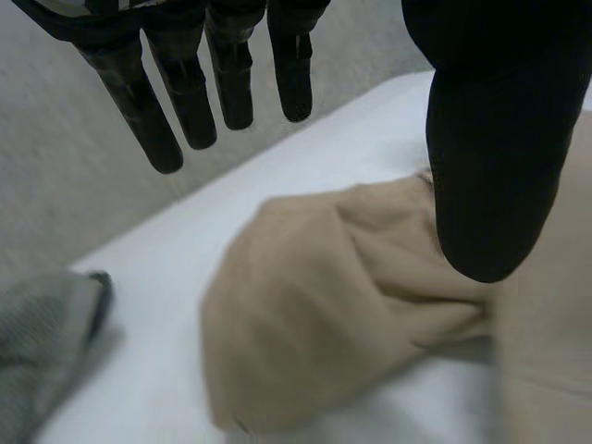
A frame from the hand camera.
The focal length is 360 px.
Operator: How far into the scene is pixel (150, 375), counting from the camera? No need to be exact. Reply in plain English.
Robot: Roughly 31 centimeters from the viewpoint.
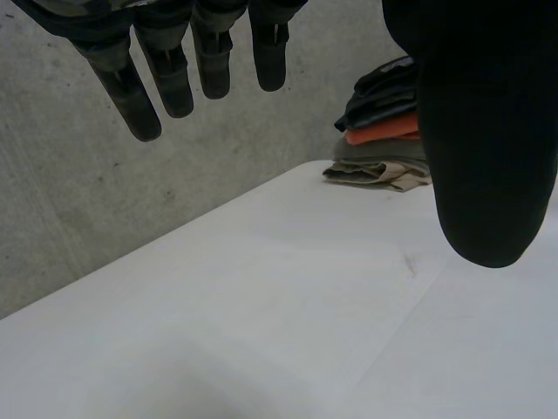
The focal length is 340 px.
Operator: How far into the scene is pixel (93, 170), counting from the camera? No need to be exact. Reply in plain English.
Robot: Roughly 62 centimeters from the viewpoint.
